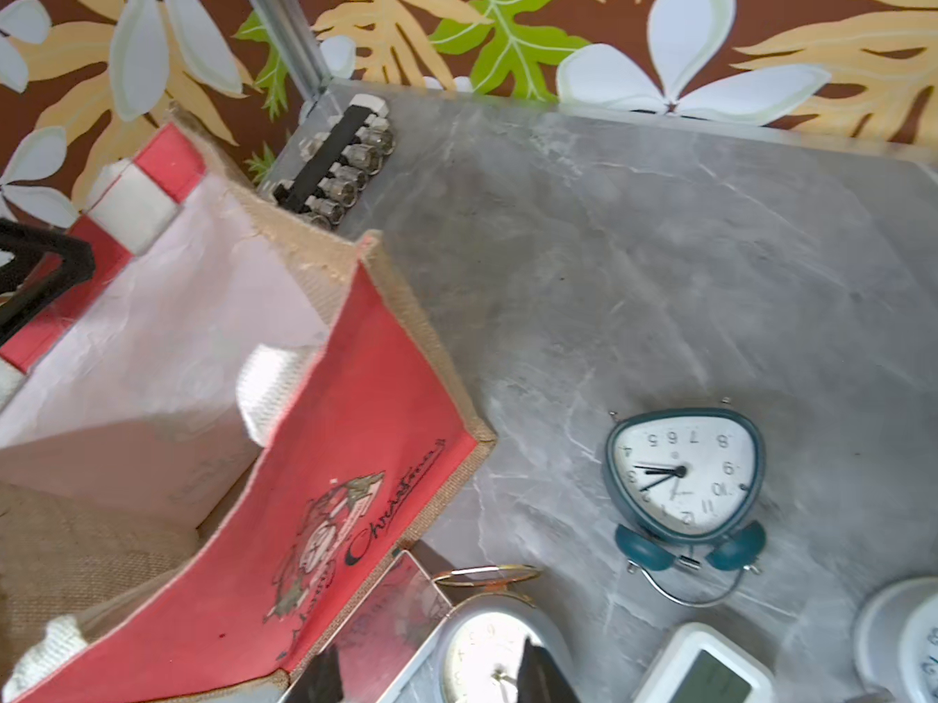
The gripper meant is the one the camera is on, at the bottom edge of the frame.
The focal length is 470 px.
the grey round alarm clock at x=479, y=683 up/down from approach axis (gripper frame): down: 18.2 cm
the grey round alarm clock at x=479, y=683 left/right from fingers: right: 3.8 cm
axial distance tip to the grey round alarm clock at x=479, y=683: 12.7 cm
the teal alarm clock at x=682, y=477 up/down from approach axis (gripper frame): down: 7.4 cm
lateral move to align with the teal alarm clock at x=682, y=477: right: 16.3 cm
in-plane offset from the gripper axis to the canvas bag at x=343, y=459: left: 4.1 cm; down: 4.7 cm
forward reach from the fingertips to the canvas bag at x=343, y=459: 15.3 cm
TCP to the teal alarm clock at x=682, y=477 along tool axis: 18.0 cm
